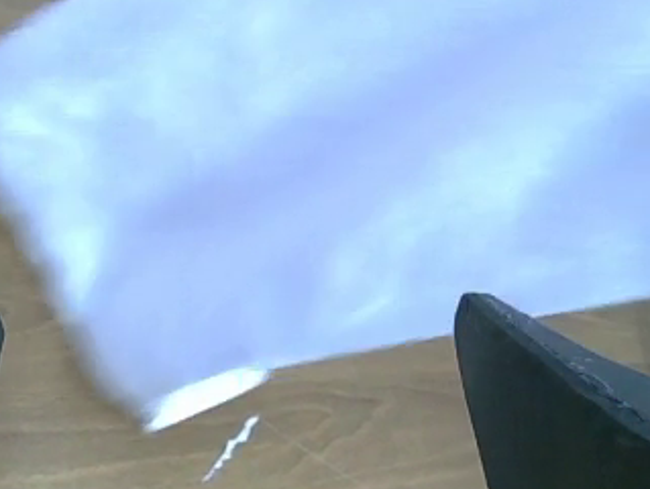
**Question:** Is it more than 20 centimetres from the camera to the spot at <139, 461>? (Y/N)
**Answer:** Y

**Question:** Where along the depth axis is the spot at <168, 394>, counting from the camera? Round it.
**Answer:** 38 centimetres

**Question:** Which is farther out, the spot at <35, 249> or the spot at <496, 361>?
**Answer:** The spot at <35, 249>

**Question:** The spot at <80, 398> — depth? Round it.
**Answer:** 39 centimetres

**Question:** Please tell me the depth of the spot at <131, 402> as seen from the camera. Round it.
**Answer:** 40 centimetres

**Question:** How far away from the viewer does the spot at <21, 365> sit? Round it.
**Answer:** 38 centimetres

